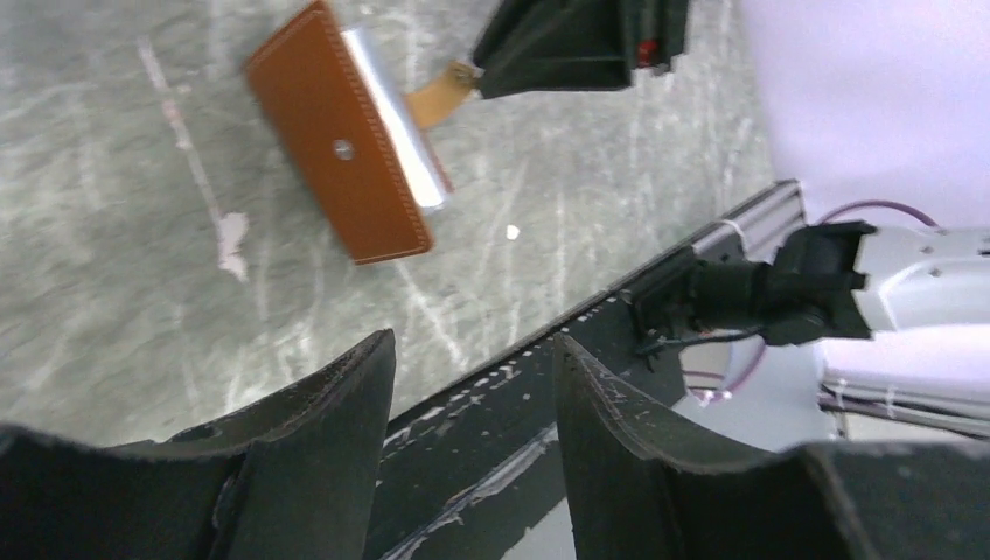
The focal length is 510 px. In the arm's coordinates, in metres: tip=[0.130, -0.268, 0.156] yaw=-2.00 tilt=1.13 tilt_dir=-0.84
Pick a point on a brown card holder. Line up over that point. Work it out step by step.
Brown card holder: pixel (348, 125)
Spot straight below the gripper: (302, 334)
Error right in the image ~ -0.010 m (as if seen from straight overhead; perspective puts the point's pixel right of the landing spot)
Error up in the image ~ 0.087 m
Image right, in the arm's axes = (cos(yaw), sin(yaw)) = (cos(-2.00), sin(-2.00)) = (-0.416, -0.909)
Image up, in the arm's axes = (-sin(yaw), cos(yaw)) = (0.909, -0.416)
Move = error right * image right + error up * image up = -0.010 * (-0.416, -0.909) + 0.087 * (0.909, -0.416) = (0.083, -0.027) m
Target = tip + move = (0.130, -0.268) + (0.083, -0.027) = (0.213, -0.295) m
Length of the move = sqrt(0.083**2 + (-0.027)**2) = 0.087 m
Lined up before the move (within 0.02 m)? 0.087 >= 0.02, so no
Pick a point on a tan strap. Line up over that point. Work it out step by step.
Tan strap: pixel (438, 98)
Spot straight below the gripper: (302, 334)
Error right in the image ~ 0.068 m
Error up in the image ~ 0.141 m
Image right, in the arm's axes = (cos(yaw), sin(yaw)) = (cos(-2.00), sin(-2.00)) = (-0.416, -0.909)
Image up, in the arm's axes = (-sin(yaw), cos(yaw)) = (0.909, -0.416)
Move = error right * image right + error up * image up = 0.068 * (-0.416, -0.909) + 0.141 * (0.909, -0.416) = (0.100, -0.120) m
Target = tip + move = (0.130, -0.268) + (0.100, -0.120) = (0.230, -0.388) m
Length of the move = sqrt(0.100**2 + (-0.120)**2) = 0.156 m
Lined up before the move (within 0.02 m)? 0.156 >= 0.02, so no
